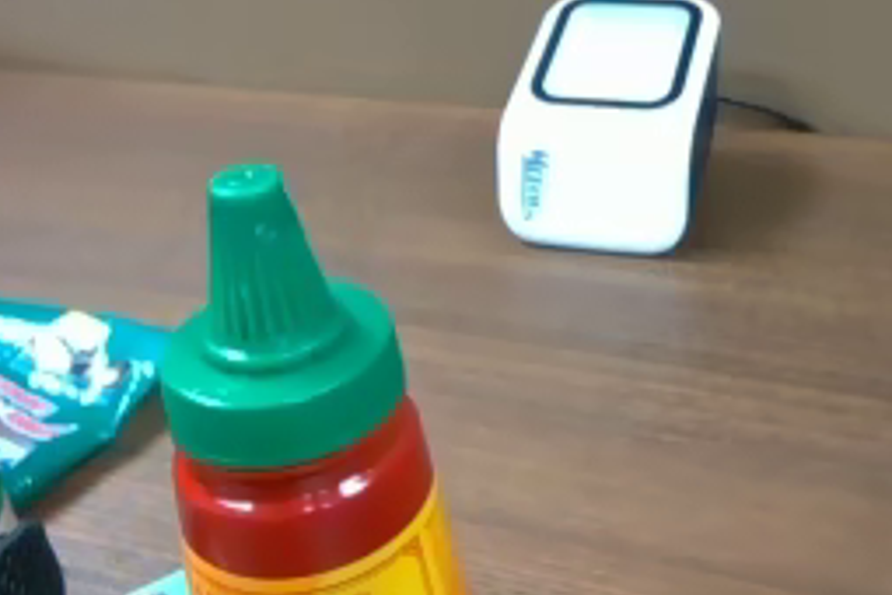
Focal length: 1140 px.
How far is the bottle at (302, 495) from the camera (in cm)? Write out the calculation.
True span: about 4.3 cm
Opposite edges: (178, 513), (431, 478)
Span in pixels = sqrt((431 - 178)^2 + (513 - 478)^2) = 255 px
Distance = focal length * true span / span in pixels = 1140 * 4.3 / 255 = 19.2 cm
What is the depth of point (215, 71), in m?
0.752
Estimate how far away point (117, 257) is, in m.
0.546
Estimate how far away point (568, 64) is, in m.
0.546
